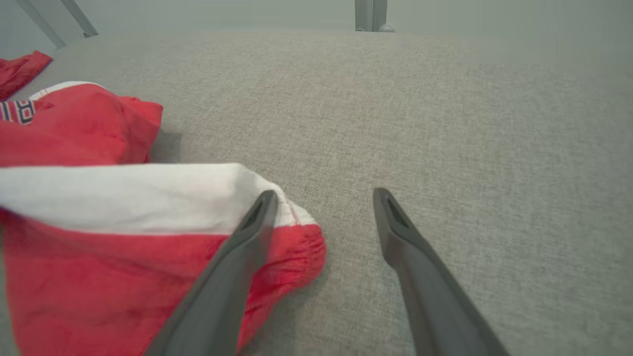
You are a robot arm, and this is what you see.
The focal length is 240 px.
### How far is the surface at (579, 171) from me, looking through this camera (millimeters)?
About 133 mm.

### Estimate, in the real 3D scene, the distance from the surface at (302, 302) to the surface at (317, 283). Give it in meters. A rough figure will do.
About 0.01 m.

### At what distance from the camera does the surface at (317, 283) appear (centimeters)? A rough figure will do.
About 12 cm.

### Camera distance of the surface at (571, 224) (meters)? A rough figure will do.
About 0.12 m.

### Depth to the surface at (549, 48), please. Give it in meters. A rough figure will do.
About 0.22 m.

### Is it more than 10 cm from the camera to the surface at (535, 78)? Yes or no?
Yes.

